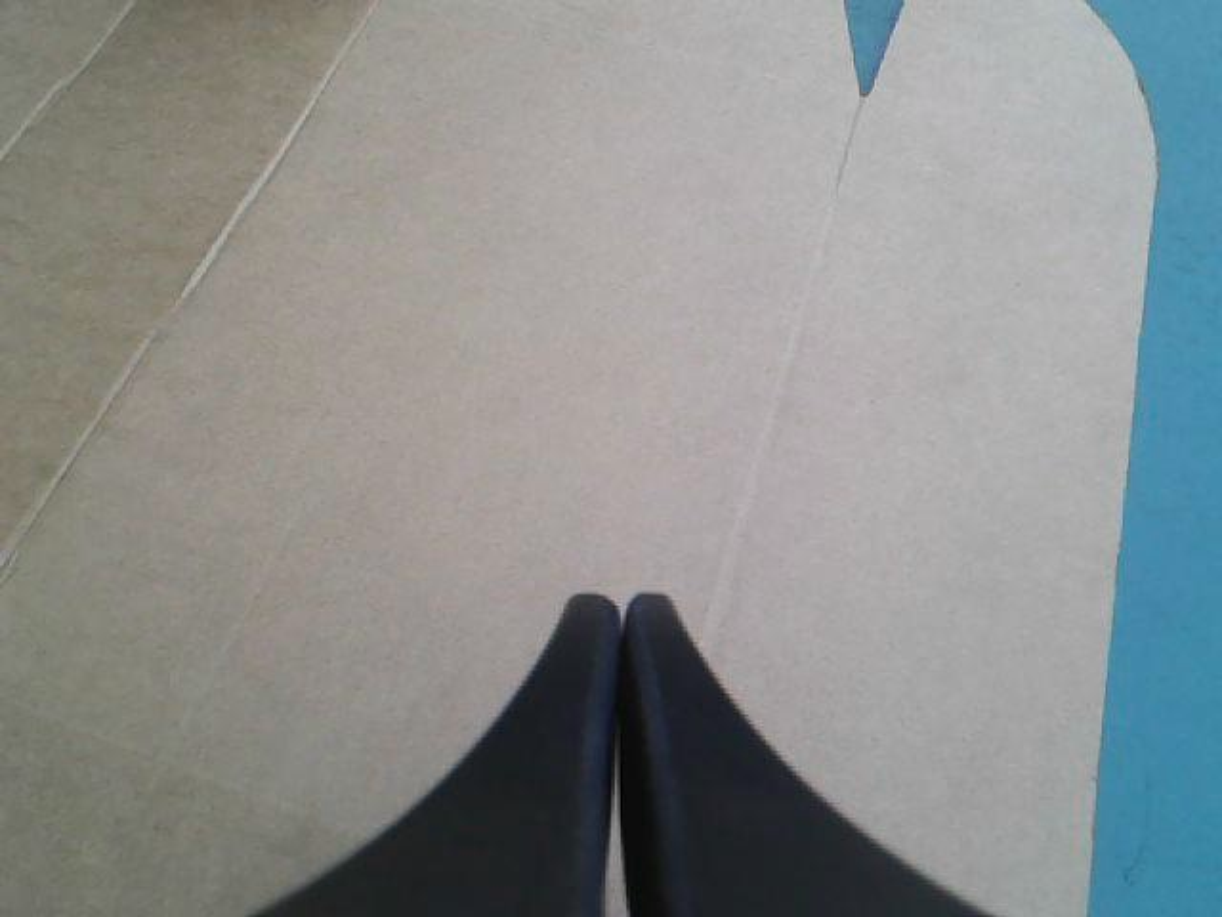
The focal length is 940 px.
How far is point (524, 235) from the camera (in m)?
0.311
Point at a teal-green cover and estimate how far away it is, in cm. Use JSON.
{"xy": [1169, 575], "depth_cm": 25.7}
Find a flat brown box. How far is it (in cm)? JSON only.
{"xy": [442, 344], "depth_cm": 29.2}
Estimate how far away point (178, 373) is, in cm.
28.8
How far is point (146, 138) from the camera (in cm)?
33.2
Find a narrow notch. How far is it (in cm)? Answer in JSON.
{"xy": [873, 42], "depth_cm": 35.1}
